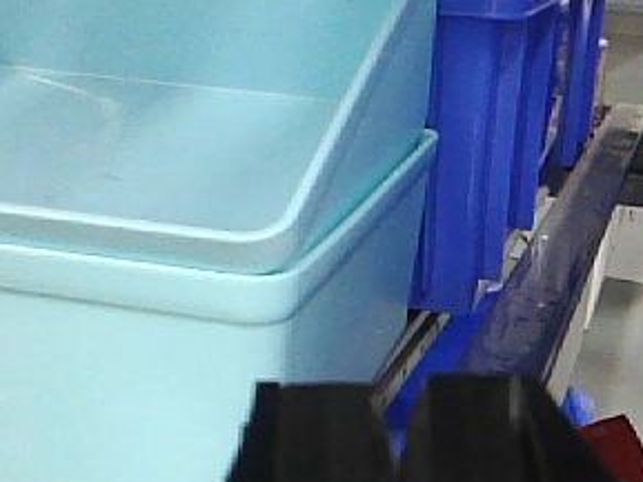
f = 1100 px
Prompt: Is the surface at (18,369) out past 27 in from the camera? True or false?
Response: False.

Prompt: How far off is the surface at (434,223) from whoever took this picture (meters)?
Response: 0.541 m.

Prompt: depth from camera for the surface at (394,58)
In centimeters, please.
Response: 40.8 cm.

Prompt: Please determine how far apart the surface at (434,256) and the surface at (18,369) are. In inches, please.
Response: 10.1 in.

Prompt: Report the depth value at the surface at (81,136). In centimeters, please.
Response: 51.9 cm.

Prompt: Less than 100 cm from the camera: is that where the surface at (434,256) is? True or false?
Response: True.

